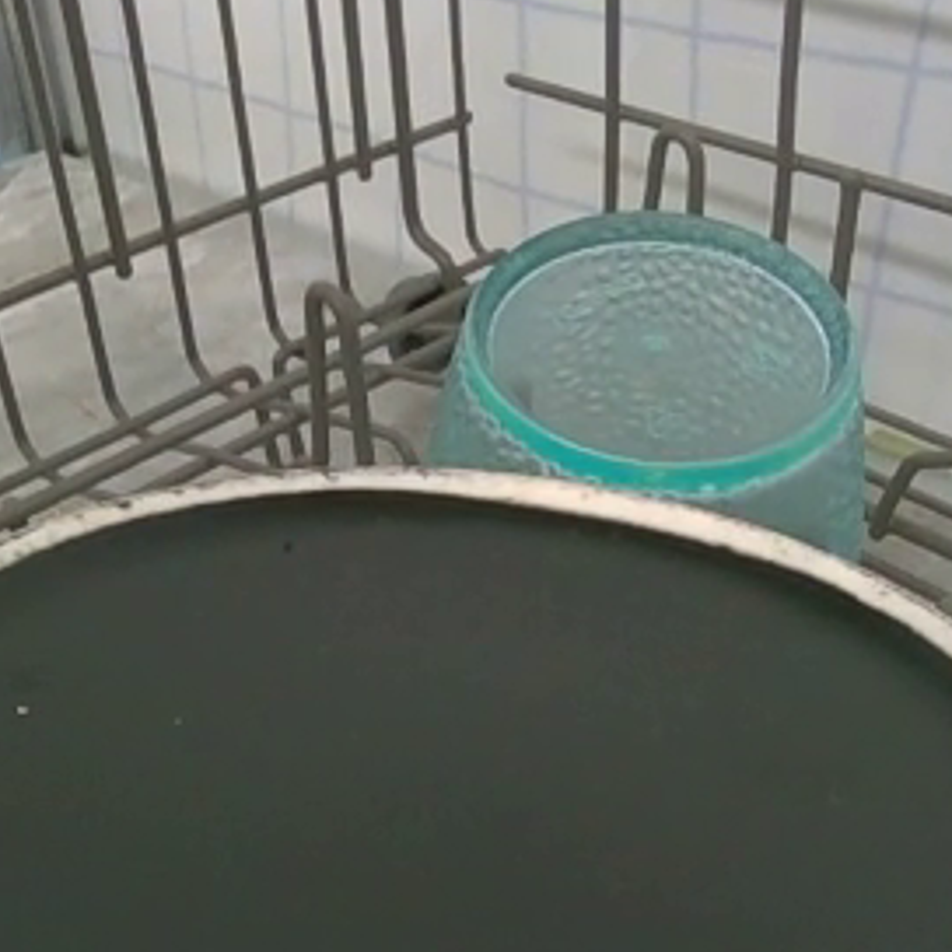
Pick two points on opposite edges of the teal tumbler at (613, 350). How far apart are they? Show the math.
Actual size ≈ 5.3 cm
Opposite edges: (467, 316), (863, 408)
Apparent size = √((863 - 467)² + (408 - 316)²) = 407 px
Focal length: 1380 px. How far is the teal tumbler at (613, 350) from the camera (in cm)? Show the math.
Distance from the camera = focal length · actual size / apparent size = 1380 · 5.3 / 407 = 18.0 cm
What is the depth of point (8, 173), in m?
0.69
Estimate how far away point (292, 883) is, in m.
0.08
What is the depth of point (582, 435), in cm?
17.6
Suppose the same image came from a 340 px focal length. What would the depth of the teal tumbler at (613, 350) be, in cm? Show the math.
Distance from the camera = focal length · actual size / apparent size = 340 · 5.3 / 407 = 4.4 cm
